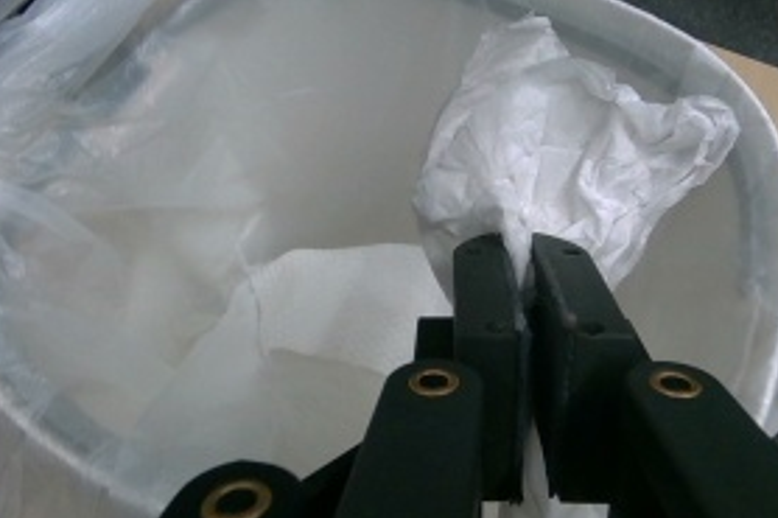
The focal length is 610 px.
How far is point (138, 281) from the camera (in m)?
0.209
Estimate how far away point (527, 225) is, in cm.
12.4
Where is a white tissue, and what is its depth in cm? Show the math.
Pixel: (566, 161)
Endpoints: (438, 128), (650, 229)
Apparent span = √((650 − 438)² + (229 − 128)²) = 235 px
Physical span ≈ 5.4 cm
Distance = focal length × physical span ÷ apparent span = 610 × 5.4 ÷ 235 = 14.0 cm
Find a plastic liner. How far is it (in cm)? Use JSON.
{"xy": [155, 278], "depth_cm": 21.9}
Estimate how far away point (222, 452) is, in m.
0.147
